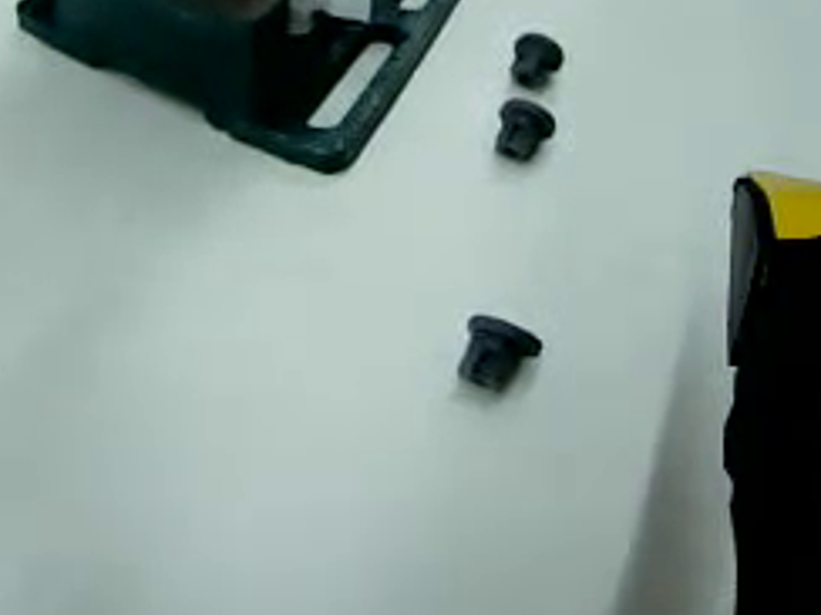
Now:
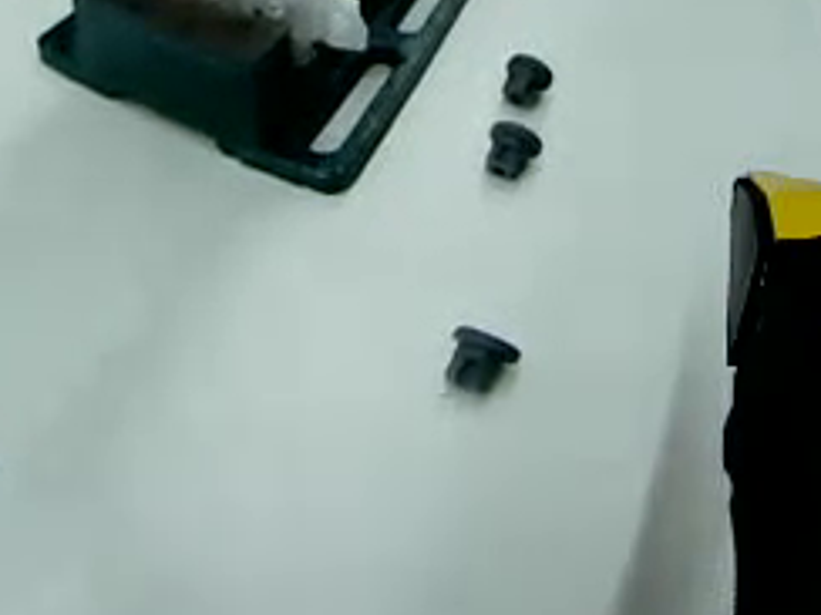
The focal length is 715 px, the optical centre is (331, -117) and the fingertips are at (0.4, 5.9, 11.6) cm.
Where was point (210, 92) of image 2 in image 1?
[202, 56]
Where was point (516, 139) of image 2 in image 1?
[528, 118]
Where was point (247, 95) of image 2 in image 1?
[242, 61]
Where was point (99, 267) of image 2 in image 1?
[80, 241]
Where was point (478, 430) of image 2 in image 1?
[494, 424]
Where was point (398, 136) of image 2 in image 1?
[401, 113]
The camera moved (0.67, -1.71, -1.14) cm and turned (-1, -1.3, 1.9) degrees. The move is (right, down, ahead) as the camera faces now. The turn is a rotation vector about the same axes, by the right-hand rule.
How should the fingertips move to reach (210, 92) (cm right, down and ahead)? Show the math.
In image 1: (202, 56)
Lens distortion: small
With the camera's turn undone = (202, 56) rotated by (1, 1.3, -1.9) degrees = (225, 46)
Shift in y = 46 - 92 = -46 px
Pixels from centre = 46 - (-117) = 163 px
Depth = (focal length * move down - pixels from centre * move ahead) / shift = (715 * (-1.71) - 163 * (-1.14)) / (-46) = (-1222.65 - (-185.82)) / (-46) = -1036.83 / (-46) = 22.5 cm
Right of the camera ≈ -4.0 cm
Down from the camera ≈ 6.8 cm
From the fingertips = (right, down, depth) - fingertips = (-4.0, 6.8, 22.5) - (0.4, 5.9, 11.6) = (-4.4, 0.9, 10.9) cm
Is that point where the fingertips would close? no
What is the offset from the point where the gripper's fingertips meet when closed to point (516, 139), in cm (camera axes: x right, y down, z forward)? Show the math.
In image 1: (528, 118)
Lens distortion: too large to triangulate
Depth by eye ≈ 21.4 cm
Right of the camera ≈ 6.0 cm
Down from the camera ≈ 8.3 cm
From the fingertips = (right, down, depth) - fingertips = (6.0, 8.3, 21.4) - (0.4, 5.9, 11.6) = (5.6, 2.4, 9.8) cm
Is that point where the fingertips would close? no
